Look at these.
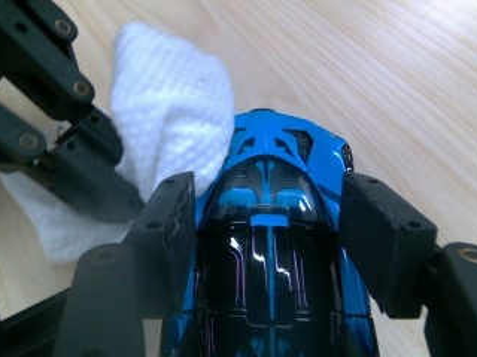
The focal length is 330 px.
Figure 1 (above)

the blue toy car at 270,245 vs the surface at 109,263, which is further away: the blue toy car at 270,245
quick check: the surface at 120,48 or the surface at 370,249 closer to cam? the surface at 370,249
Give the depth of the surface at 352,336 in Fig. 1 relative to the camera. about 9.0 cm
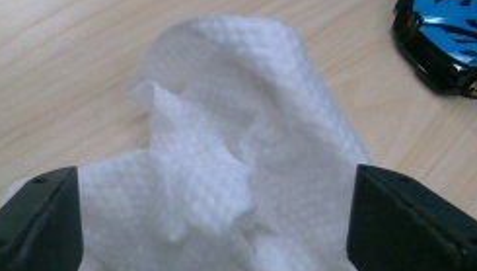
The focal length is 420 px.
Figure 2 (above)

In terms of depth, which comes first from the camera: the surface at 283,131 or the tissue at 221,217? the tissue at 221,217
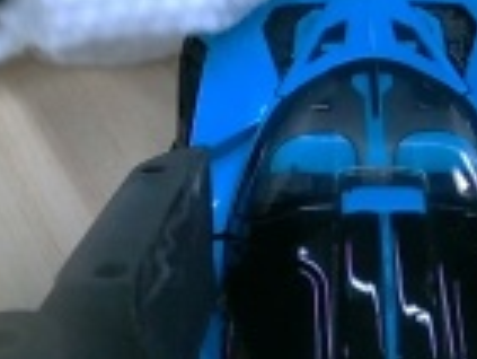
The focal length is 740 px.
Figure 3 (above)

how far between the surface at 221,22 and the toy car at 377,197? about 5.0 cm
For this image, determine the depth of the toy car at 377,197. about 8.8 cm
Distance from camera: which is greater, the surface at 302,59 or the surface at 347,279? the surface at 302,59
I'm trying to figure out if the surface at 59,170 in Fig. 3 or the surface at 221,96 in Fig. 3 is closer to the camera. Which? the surface at 221,96 in Fig. 3
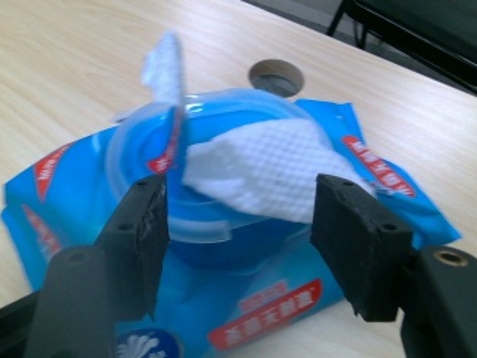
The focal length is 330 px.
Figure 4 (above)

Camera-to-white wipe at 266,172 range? about 13.2 cm
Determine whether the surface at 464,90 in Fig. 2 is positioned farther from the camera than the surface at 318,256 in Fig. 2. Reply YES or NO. YES
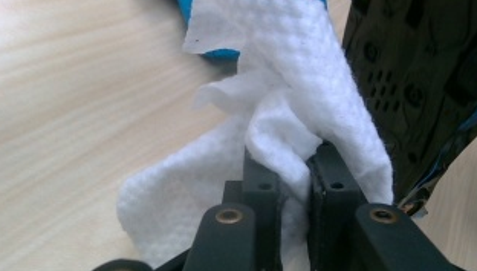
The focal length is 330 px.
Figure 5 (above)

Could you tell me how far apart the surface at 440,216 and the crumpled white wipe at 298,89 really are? about 25.0 cm
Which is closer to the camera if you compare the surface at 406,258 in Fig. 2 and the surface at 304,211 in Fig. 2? the surface at 406,258 in Fig. 2
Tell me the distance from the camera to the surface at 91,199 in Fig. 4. about 13.1 cm
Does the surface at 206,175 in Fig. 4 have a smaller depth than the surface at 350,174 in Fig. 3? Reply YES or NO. NO
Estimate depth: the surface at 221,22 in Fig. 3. about 12.4 cm
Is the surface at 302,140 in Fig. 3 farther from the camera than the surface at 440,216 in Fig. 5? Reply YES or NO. NO
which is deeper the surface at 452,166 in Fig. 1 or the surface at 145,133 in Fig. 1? the surface at 452,166 in Fig. 1
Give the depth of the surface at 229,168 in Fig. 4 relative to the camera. about 13.2 cm
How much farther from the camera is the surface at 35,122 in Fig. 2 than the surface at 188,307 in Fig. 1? 7.2 cm
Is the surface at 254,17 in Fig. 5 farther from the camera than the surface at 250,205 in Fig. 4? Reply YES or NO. NO
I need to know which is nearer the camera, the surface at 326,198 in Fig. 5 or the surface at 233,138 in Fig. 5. the surface at 326,198 in Fig. 5
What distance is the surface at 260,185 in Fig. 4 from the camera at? about 13.1 cm
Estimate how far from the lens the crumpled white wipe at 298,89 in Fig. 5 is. about 8.6 cm
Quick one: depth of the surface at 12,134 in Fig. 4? about 23.1 cm
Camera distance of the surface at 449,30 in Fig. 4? about 77.4 cm
